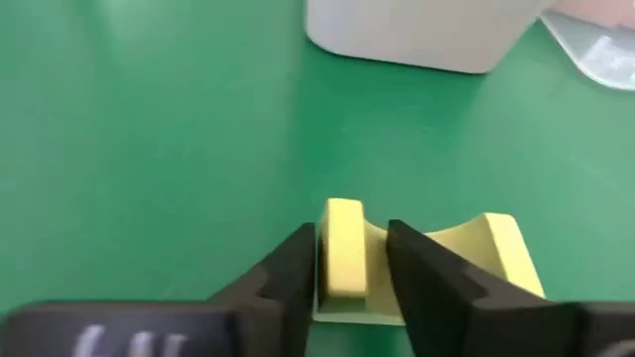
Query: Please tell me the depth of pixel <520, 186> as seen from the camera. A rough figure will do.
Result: Looking through the camera, pixel <520, 186> is about 0.14 meters away.
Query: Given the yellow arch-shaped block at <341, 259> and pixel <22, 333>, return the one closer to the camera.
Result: Of the two, the yellow arch-shaped block at <341, 259> and pixel <22, 333>, the one nearest the camera is pixel <22, 333>.
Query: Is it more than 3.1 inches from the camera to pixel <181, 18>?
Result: yes
